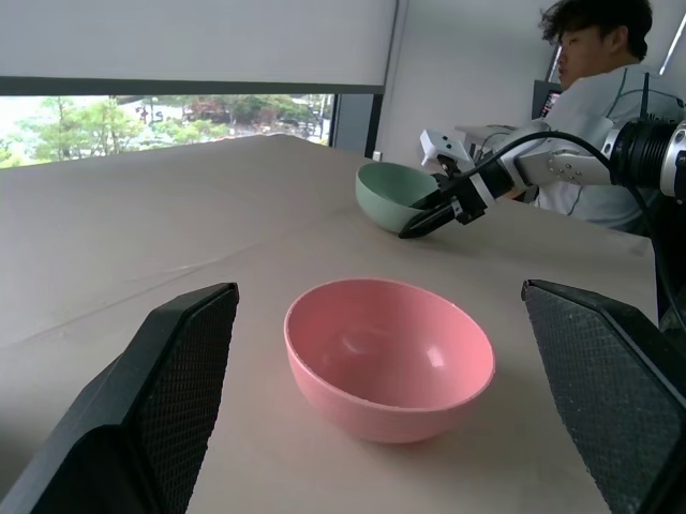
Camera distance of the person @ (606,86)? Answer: 92.7 cm
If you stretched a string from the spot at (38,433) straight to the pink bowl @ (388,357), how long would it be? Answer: 22.0 cm
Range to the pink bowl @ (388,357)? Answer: 31.5 cm
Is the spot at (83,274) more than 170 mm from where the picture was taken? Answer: yes
